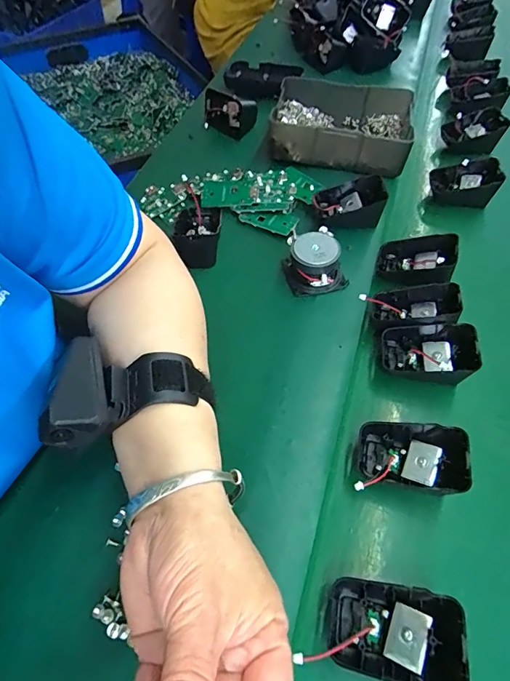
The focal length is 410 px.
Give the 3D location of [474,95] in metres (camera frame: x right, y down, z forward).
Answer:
(0.299, -0.332, 0.552)

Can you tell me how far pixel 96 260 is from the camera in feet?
0.894

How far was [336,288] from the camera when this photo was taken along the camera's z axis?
0.381 meters

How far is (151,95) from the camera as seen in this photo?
102.3cm

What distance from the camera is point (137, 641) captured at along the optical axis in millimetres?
191

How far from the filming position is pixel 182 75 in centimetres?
108.9

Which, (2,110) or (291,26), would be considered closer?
(2,110)

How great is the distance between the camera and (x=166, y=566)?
0.580 feet

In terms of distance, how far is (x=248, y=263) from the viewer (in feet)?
1.322

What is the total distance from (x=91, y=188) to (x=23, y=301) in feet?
0.269

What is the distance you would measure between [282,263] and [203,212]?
0.106 meters

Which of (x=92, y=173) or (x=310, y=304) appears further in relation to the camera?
(x=310, y=304)

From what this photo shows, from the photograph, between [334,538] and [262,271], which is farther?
[262,271]

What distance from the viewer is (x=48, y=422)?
20.5 centimetres

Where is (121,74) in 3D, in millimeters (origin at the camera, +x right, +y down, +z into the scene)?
(-344, -686, 1050)

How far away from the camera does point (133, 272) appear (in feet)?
0.931

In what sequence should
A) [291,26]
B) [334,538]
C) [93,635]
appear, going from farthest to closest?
[291,26]
[334,538]
[93,635]

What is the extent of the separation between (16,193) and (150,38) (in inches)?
46.15

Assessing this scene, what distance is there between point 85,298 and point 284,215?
229 millimetres

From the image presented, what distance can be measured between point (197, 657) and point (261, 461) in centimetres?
14.4

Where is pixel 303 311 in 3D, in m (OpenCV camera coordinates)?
(0.044, -0.026, 0.367)

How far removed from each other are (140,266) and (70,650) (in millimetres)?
235

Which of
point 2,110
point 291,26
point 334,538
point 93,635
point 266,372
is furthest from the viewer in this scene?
point 291,26
